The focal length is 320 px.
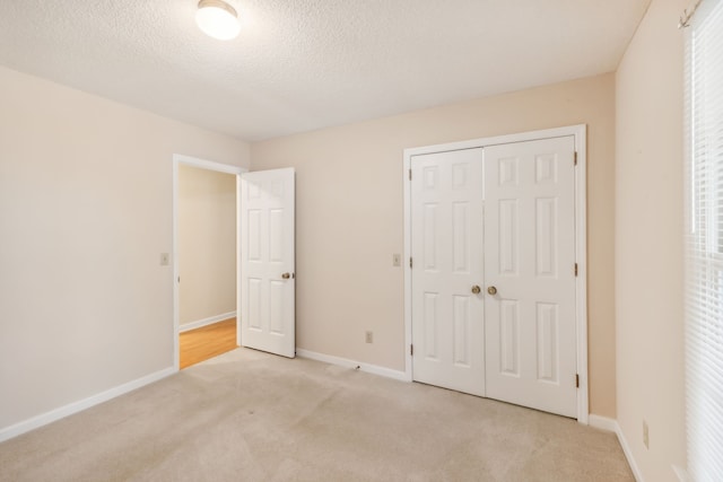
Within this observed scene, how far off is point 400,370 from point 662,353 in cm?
201

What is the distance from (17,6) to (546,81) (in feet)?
10.3

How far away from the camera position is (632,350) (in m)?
1.84

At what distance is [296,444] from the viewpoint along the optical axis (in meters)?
2.06

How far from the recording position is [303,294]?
355cm

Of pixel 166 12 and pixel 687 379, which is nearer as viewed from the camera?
pixel 687 379

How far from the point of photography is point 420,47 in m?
1.92

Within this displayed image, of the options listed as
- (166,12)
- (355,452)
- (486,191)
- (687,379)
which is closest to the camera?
(687,379)

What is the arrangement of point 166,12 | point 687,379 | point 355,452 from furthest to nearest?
point 355,452, point 166,12, point 687,379

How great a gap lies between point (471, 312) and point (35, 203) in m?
3.36

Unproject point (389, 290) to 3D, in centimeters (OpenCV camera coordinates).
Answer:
(27, 48, 306)

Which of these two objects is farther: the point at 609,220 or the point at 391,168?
the point at 391,168

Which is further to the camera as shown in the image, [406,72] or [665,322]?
[406,72]

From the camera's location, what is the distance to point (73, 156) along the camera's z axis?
2.45 meters

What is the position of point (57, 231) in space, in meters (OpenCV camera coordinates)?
(-2.25, -0.07, 2.36)

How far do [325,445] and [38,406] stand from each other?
81.6 inches

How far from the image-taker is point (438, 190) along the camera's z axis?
2.78 m

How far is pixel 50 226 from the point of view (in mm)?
2320

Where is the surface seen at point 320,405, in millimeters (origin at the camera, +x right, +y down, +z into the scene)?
(-326, 1306, 2525)

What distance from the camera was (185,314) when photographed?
462cm

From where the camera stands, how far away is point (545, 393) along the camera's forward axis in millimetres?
2398

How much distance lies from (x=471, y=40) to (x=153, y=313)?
337 centimetres

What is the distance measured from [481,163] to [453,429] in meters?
2.01
